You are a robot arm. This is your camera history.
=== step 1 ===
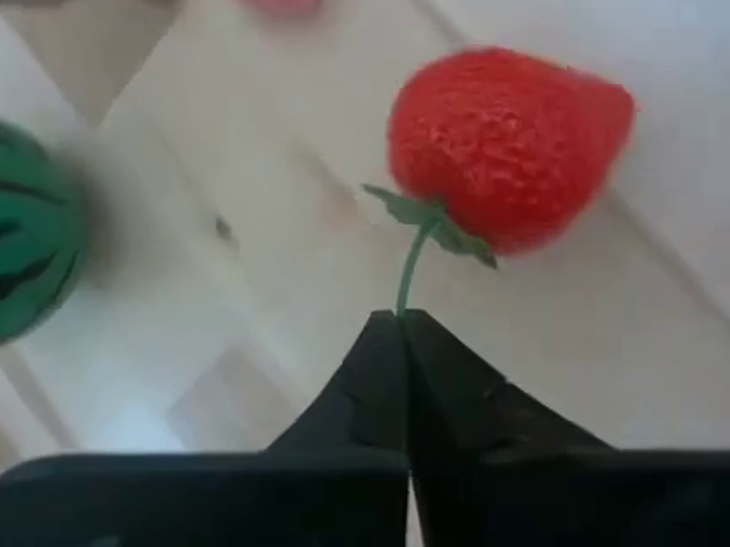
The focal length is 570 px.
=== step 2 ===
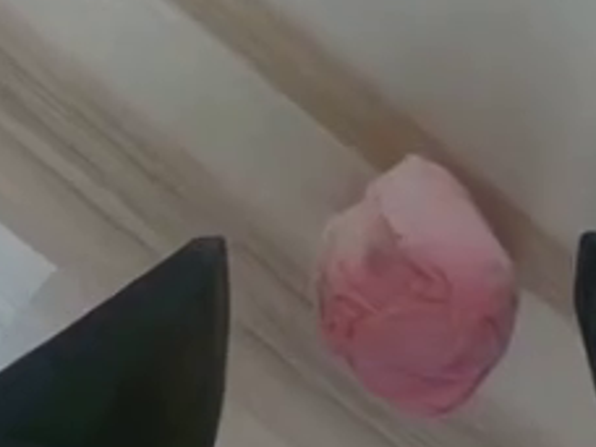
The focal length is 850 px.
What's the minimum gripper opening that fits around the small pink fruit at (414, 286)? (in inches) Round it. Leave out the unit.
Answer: 1
